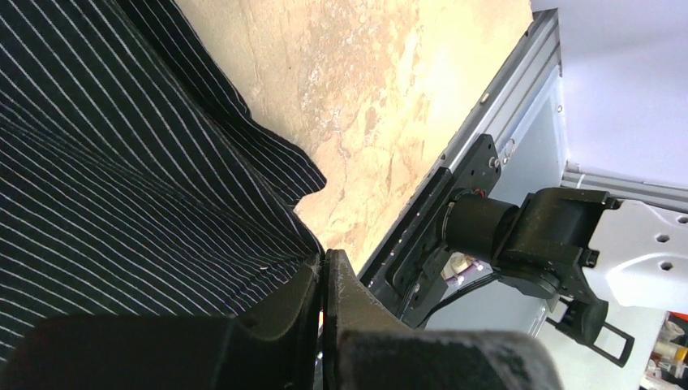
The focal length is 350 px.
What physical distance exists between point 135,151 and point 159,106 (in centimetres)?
2.5

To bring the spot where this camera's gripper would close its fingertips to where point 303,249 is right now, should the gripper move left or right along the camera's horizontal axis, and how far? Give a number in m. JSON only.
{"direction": "left", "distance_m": 0.022}

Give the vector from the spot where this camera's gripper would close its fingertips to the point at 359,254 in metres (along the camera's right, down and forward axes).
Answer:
(0.016, 0.024, 0.157)

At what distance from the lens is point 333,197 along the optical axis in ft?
0.878

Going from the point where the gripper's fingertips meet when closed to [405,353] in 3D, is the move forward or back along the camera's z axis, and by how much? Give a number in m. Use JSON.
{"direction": "back", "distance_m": 0.116}

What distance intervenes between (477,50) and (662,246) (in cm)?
23.5

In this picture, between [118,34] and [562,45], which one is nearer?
[118,34]

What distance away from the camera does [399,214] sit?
330mm

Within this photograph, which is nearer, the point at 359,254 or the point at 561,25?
the point at 359,254

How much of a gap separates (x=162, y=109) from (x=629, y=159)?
631mm

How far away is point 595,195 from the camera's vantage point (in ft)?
0.848

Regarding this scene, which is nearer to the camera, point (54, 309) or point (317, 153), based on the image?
point (54, 309)

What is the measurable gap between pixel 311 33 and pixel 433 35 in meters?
0.130

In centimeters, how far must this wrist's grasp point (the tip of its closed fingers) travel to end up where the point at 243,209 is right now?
7.6

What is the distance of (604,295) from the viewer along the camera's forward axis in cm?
24.7

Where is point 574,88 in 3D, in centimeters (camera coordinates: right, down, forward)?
(32.3, -15.8, 49.6)

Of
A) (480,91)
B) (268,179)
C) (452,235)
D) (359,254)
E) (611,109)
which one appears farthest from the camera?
(611,109)

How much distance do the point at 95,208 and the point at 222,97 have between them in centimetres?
8.3

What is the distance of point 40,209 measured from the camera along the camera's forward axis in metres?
0.155

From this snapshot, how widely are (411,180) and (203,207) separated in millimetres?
198

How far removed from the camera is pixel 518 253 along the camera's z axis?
0.278m

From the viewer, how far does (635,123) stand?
0.476 metres

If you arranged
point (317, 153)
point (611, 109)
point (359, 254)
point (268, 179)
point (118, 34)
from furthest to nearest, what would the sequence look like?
point (611, 109), point (359, 254), point (317, 153), point (268, 179), point (118, 34)

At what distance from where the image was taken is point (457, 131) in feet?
1.189

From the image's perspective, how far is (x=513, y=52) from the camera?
15.92 inches

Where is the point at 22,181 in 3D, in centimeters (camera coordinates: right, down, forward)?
(-14.1, -0.7, 14.9)

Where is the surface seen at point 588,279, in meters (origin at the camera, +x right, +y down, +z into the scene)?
(0.168, 0.056, 0.242)
